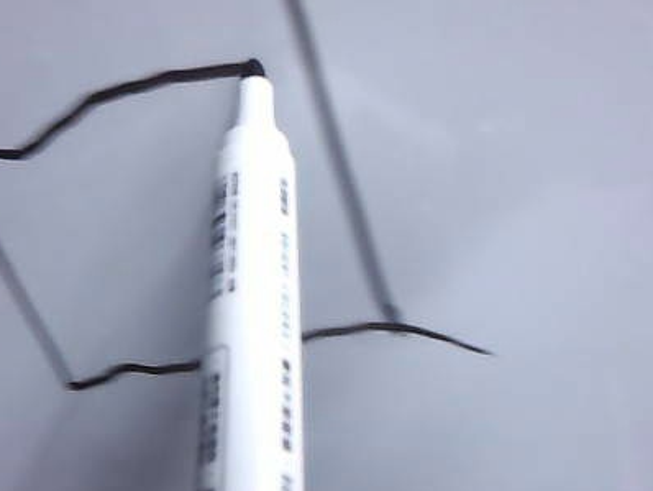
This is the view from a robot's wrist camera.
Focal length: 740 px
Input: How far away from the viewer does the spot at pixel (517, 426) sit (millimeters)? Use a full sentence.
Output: From where the picture was taken, the spot at pixel (517, 426) is about 166 millimetres away.
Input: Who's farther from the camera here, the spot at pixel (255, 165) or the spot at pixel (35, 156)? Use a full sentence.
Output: Between the spot at pixel (35, 156) and the spot at pixel (255, 165), the one that lies farther from the camera is the spot at pixel (35, 156).
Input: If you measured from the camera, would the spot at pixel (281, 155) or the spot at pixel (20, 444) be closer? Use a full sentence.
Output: Of the spot at pixel (281, 155) and the spot at pixel (20, 444), the shallower in depth is the spot at pixel (281, 155).
